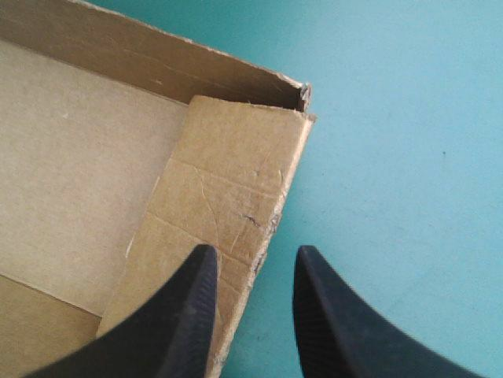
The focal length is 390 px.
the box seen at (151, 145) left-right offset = 81 millimeters to the left
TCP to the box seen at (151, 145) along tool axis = 193 millimeters
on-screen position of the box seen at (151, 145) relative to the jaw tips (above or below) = above
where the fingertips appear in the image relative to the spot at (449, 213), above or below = below
